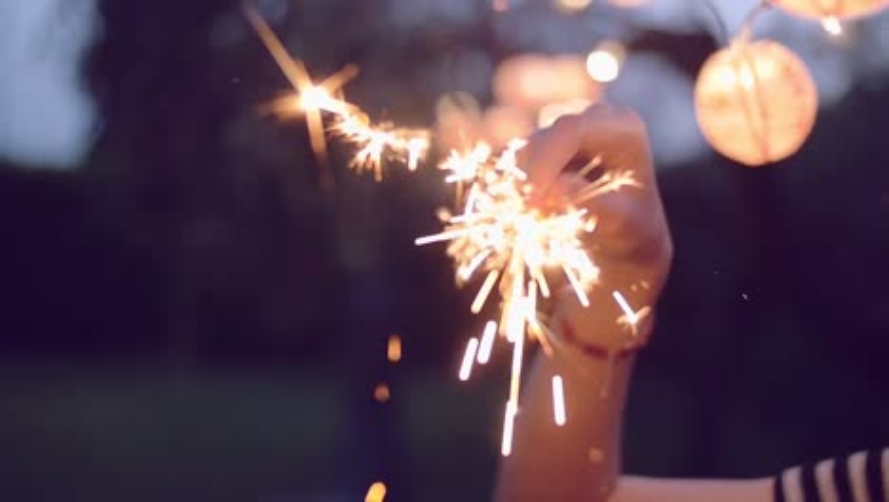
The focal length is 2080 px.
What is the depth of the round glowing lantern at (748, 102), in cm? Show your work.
Endpoints: (755, 40), (755, 166)
Real size ≈ 7.7 cm
Size in the image = 166 - 40 = 126 px
Depth = focal length × real size / size in the image = 2080 × 7.7 / 126 = 127.1 cm
